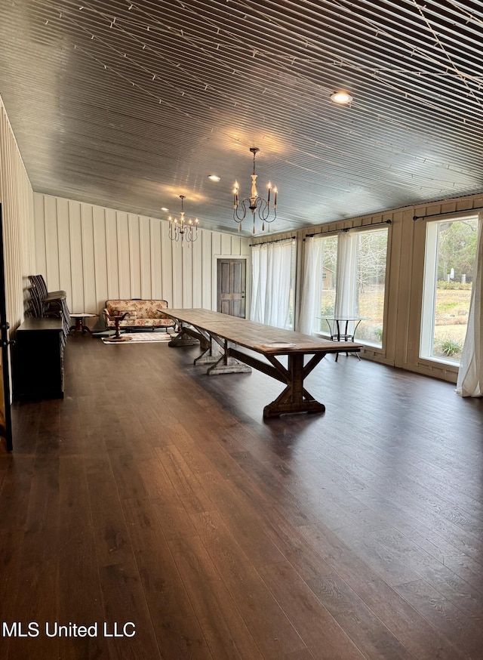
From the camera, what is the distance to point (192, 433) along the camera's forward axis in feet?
12.0

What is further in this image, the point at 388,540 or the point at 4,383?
the point at 4,383

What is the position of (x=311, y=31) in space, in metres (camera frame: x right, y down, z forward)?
(0.41, -1.76, 2.62)

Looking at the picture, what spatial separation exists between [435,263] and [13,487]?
570 cm

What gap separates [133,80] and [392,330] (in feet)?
16.2

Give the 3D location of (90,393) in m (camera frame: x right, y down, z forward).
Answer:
(-1.68, 0.70, 4.91)

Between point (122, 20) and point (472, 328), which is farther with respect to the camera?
point (472, 328)

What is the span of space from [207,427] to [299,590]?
2084 millimetres

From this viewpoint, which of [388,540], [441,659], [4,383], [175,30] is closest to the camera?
[441,659]

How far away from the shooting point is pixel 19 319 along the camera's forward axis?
18.5 ft

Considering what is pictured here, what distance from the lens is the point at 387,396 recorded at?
16.4 feet

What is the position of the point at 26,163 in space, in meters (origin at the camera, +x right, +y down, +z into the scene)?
(-3.67, -2.83, 7.55)

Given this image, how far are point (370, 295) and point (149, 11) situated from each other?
5.64m

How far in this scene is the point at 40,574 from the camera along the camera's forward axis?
1.87 metres

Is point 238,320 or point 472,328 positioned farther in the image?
point 238,320

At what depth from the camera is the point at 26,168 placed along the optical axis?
311 inches

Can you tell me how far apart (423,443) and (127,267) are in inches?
345

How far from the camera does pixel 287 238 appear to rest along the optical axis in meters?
9.78

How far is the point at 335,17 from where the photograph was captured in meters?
2.46

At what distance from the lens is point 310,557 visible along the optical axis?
2025 millimetres

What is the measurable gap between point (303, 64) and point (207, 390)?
3.34 m

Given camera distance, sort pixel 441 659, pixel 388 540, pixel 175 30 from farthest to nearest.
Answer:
pixel 175 30, pixel 388 540, pixel 441 659

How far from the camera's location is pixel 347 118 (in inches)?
150
